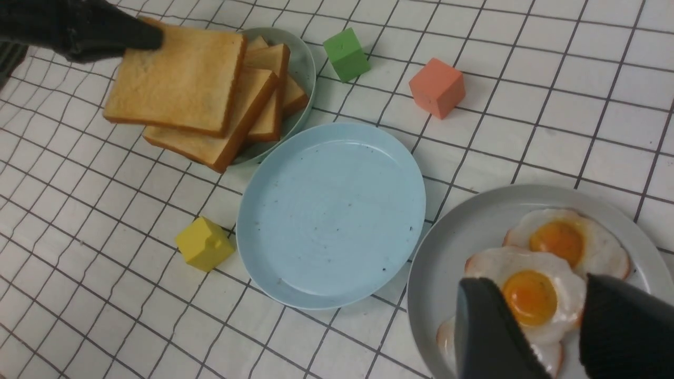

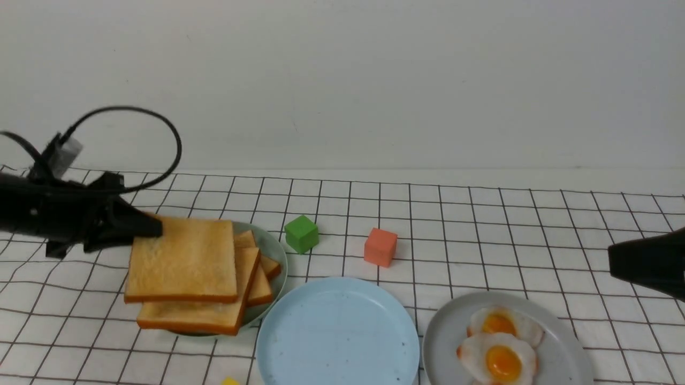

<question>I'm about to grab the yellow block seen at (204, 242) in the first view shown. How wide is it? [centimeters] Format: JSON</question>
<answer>{"result_cm": 5.1}</answer>
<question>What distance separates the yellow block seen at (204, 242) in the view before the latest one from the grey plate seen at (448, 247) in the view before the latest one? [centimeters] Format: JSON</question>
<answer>{"result_cm": 22.7}</answer>
